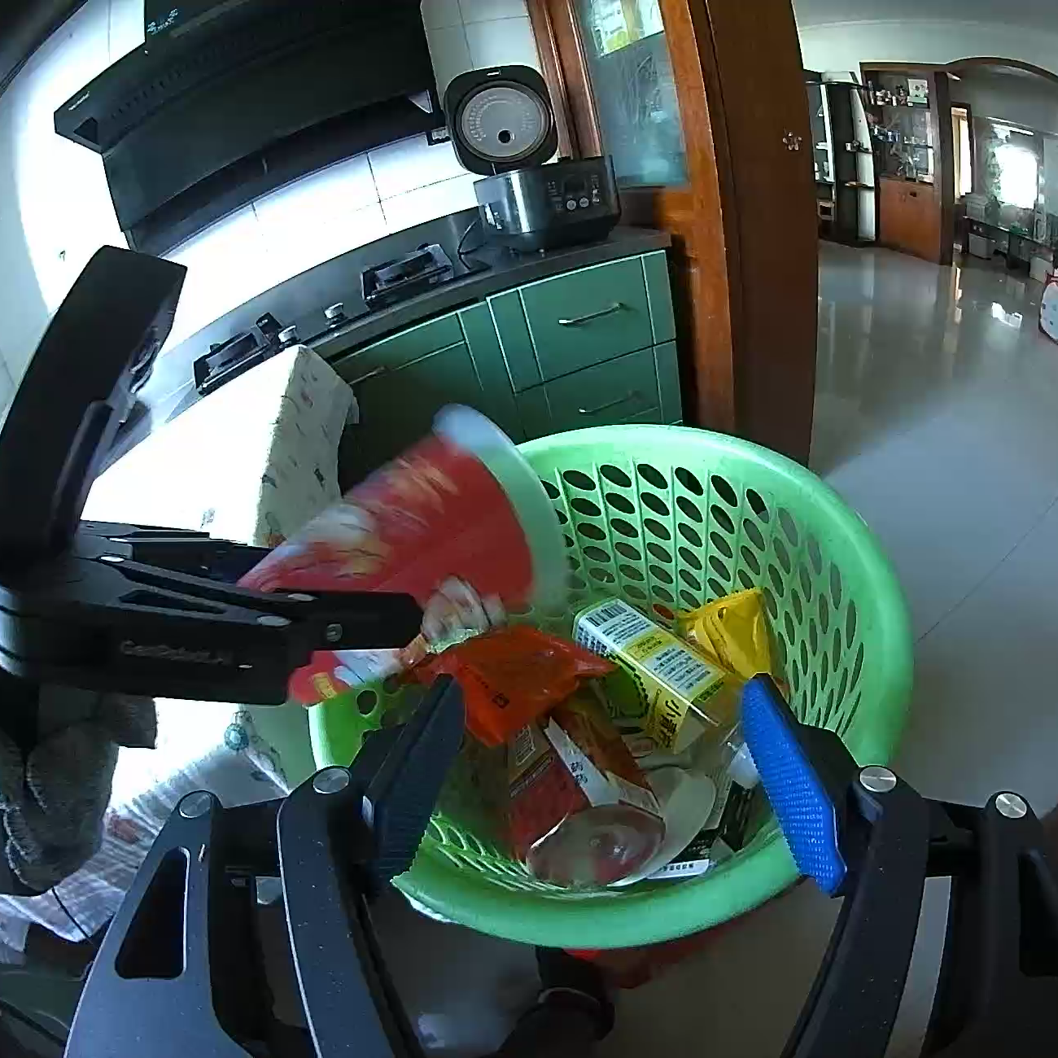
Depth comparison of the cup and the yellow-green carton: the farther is the yellow-green carton.
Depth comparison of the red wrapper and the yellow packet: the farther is the yellow packet.
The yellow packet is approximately 4.7 centimeters in width.
